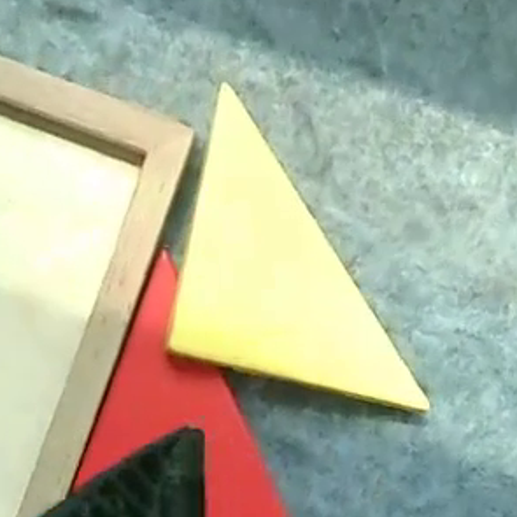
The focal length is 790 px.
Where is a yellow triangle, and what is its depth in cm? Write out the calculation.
Position in the image: (269, 277)
Endpoints: (169, 344), (329, 244)
Apparent size = √((329 − 169)² + (344 − 244)²) = 189 px
True size ≈ 4.7 cm
Distance = focal length × true size ÷ apparent size = 790 × 4.7 ÷ 189 = 19.6 cm
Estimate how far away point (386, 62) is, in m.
0.210
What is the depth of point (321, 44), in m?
0.209
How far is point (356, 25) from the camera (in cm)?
20.9
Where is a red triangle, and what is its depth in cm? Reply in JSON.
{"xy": [242, 496], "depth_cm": 19.4}
